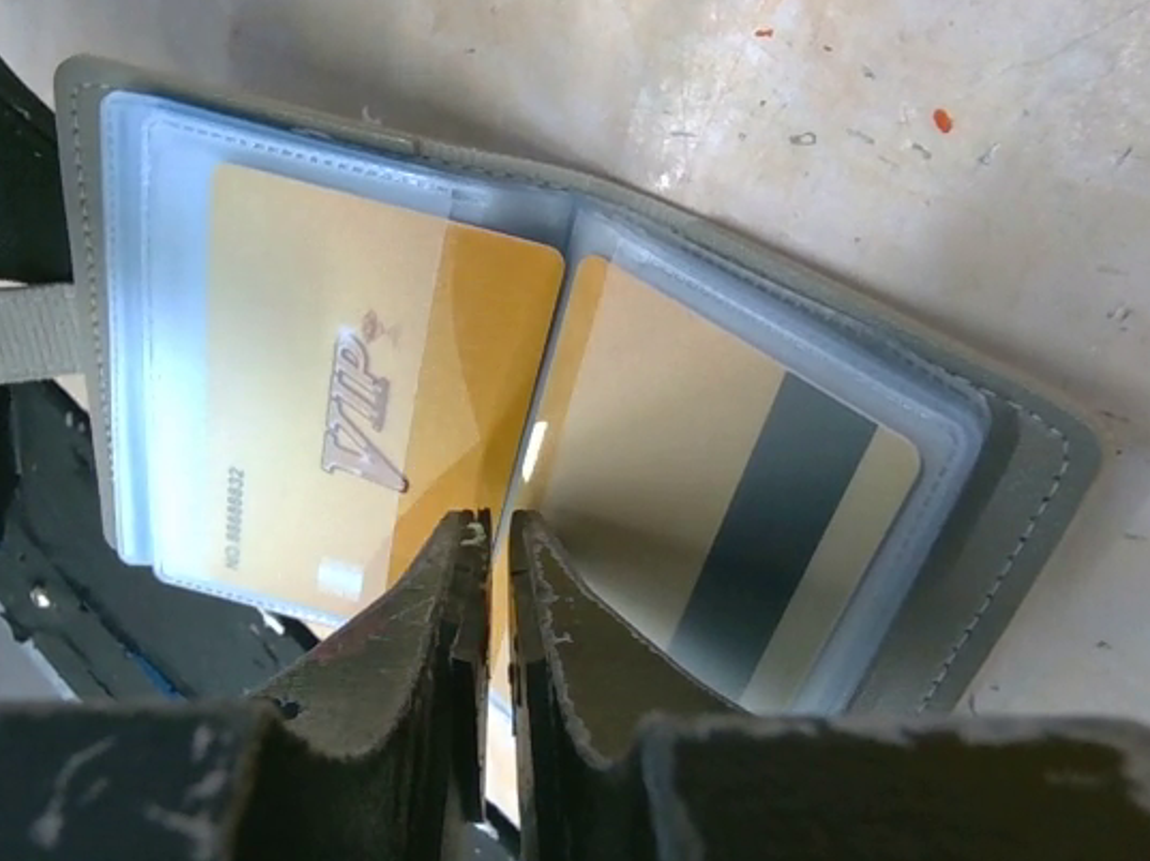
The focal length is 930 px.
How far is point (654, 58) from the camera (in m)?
0.13
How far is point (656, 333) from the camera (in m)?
0.13
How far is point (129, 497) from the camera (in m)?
0.17
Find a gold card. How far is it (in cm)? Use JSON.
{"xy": [382, 305], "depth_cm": 14.2}
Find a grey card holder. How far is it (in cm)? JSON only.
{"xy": [1001, 452], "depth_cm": 10.7}
